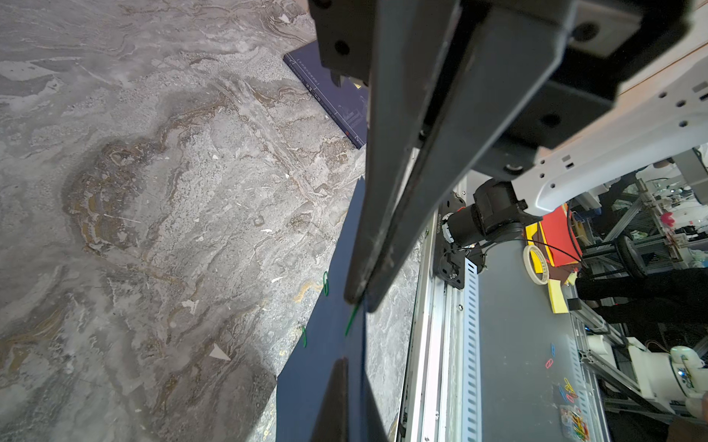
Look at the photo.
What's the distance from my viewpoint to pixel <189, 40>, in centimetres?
Depth: 32.2 cm.
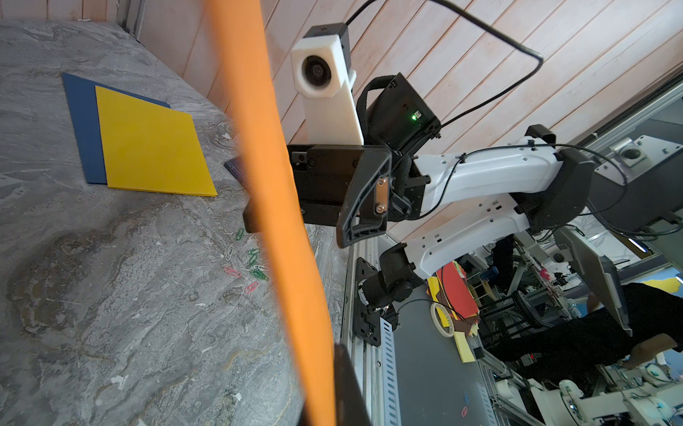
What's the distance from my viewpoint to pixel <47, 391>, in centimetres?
Depth: 19.8 cm.
